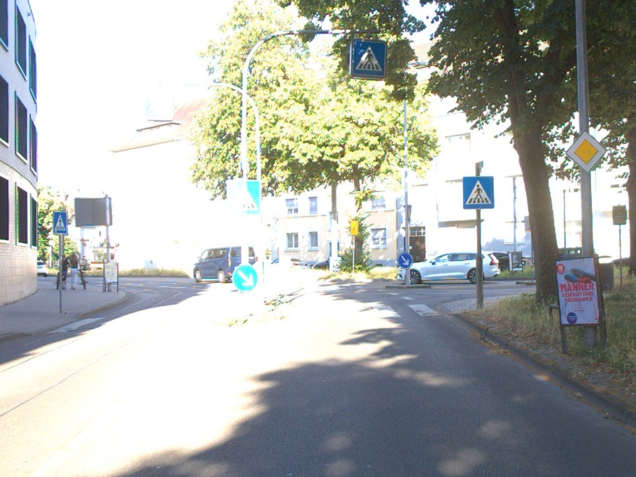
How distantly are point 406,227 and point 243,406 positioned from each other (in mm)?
57863

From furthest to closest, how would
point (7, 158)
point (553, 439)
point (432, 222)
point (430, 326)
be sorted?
point (432, 222) → point (7, 158) → point (430, 326) → point (553, 439)

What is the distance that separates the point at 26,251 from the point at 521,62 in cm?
2117

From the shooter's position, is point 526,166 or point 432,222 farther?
point 432,222

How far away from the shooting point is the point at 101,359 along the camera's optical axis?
12.4 meters

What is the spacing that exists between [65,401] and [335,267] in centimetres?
4118

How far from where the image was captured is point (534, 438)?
6.93 meters

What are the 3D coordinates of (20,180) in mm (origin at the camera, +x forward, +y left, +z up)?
(29699, 10548, 1954)

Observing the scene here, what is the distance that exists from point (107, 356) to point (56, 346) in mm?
2594

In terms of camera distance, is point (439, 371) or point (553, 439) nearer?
point (553, 439)

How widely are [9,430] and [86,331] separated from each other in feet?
35.9

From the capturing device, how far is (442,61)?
16564 millimetres

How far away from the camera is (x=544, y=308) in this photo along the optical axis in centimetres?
1581

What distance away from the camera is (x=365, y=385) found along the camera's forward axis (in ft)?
31.6

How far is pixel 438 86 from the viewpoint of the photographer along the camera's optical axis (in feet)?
66.9

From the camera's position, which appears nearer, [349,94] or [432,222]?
[349,94]

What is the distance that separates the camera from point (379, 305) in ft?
74.4

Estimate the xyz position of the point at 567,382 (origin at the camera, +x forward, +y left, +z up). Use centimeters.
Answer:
(941, -291, -160)

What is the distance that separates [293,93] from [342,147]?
602cm

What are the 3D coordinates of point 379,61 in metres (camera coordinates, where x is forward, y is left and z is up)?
(18.59, -1.40, 3.82)

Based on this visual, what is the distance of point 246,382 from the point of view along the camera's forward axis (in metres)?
9.67

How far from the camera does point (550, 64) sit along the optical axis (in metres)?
15.9

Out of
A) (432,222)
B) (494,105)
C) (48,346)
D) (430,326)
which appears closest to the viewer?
(48,346)
